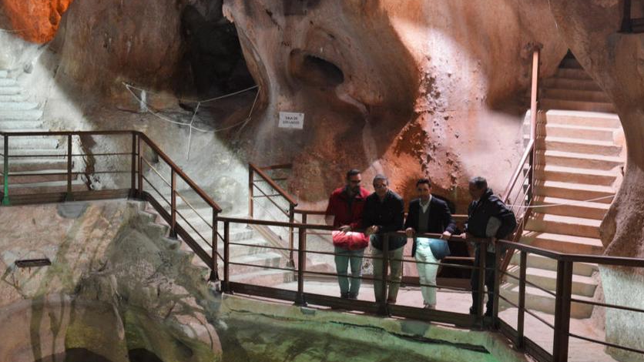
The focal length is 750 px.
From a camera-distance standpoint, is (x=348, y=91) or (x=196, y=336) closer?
(x=196, y=336)

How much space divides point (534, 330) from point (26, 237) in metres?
6.23

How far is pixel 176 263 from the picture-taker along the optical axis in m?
9.41

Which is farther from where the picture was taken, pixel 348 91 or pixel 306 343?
pixel 348 91

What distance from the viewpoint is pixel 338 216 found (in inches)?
326

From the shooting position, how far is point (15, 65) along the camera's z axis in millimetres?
14431

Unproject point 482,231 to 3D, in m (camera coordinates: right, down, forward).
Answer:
(1.57, 0.49, 7.28)

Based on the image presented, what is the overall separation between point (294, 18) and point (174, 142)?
3.38 meters

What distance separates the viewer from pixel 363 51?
1199 cm

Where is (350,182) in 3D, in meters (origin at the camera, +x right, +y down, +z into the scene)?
(0.31, 0.02, 8.20)

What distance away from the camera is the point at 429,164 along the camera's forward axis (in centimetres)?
1141

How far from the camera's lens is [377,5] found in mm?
11069

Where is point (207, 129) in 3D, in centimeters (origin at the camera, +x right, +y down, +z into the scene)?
(-218, -98, 1422)

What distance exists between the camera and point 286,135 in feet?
42.1

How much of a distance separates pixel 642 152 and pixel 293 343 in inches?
170

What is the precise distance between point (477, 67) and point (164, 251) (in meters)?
5.42

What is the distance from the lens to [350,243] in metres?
8.35

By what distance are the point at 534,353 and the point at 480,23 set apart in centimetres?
616

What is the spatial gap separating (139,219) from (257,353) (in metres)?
2.46

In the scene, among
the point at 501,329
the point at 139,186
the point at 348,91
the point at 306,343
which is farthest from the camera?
the point at 348,91

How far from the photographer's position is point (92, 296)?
32.0ft

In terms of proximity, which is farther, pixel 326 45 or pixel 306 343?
pixel 326 45

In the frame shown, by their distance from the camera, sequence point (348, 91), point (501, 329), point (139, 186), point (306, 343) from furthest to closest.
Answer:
point (348, 91)
point (139, 186)
point (306, 343)
point (501, 329)
